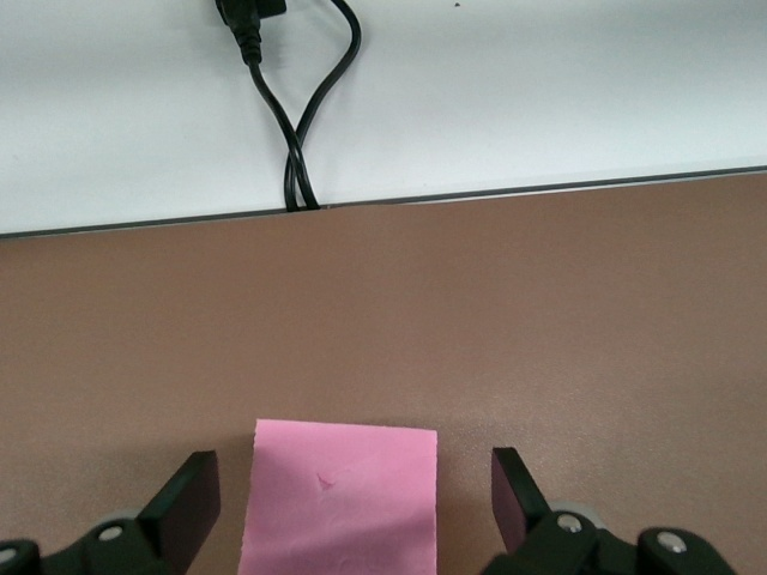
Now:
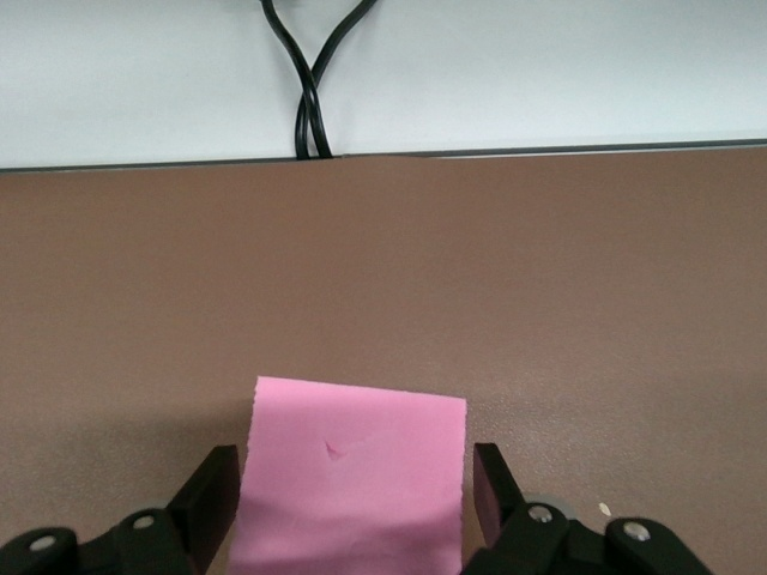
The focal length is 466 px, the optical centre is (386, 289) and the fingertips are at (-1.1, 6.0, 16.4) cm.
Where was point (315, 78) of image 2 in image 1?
[300, 136]
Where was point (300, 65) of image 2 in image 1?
[285, 126]
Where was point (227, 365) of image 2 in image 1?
[230, 404]
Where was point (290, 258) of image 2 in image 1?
[283, 303]
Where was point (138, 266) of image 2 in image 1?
[143, 316]
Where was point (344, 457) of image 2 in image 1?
[333, 486]
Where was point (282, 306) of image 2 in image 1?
[277, 347]
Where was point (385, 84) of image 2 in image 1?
[364, 136]
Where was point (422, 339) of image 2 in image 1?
[406, 372]
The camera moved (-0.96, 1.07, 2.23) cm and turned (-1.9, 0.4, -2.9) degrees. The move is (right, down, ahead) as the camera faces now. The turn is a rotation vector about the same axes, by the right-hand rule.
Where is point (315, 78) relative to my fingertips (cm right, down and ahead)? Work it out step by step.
In image 1: (300, 136)
Lens distortion: small
With the camera's turn undone = (300, 136) rotated by (1.9, -0.4, 2.9) degrees = (304, 114)
Shift in y = 114 - 78 = 36 px
Pixels from centre = 114 - 289 = -175 px
Depth = (focal length × move down - pixels from centre × move ahead) / shift = (466 × 1.07 - (-175) × 2.23) / 36 = (498.62 - (-390.25)) / 36 = 888.87 / 36 = 24.7 cm
Right of the camera = (x - centre x) × depth / focal length = (315 - 386) × 24.7 / 466 = -3.8 cm
Down from the camera = (y - centre y) × depth / focal length = (78 - 289) × 24.7 / 466 = -11.2 cm
Offset = (right, down, depth) - fingertips = (-3.8, -11.2, 24.7) - (-1.1, 6.0, 16.4) = (-2.7, -17.2, 8.3) cm
Between the fingers? no
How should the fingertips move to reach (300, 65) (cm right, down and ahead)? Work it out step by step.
In image 1: (285, 126)
Lens distortion: small
With the camera's turn undone = (285, 126) rotated by (1.9, -0.4, 2.9) degrees = (289, 103)
Shift in y = 103 - 65 = 38 px
Pixels from centre = 103 - 289 = -186 px
Depth = (focal length × move down - pixels from centre × move ahead) / shift = (466 × 1.07 - (-186) × 2.23) / 38 = (498.62 - (-414.78)) / 38 = 913.4 / 38 = 24.0 cm
Right of the camera = (x - centre x) × depth / focal length = (300 - 386) × 24.0 / 466 = -4.4 cm
Down from the camera = (y - centre y) × depth / focal length = (65 - 289) × 24.0 / 466 = -11.5 cm
Offset = (right, down, depth) - fingertips = (-4.4, -11.5, 24.0) - (-1.1, 6.0, 16.4) = (-3.3, -17.5, 7.6) cm
Between the fingers? no
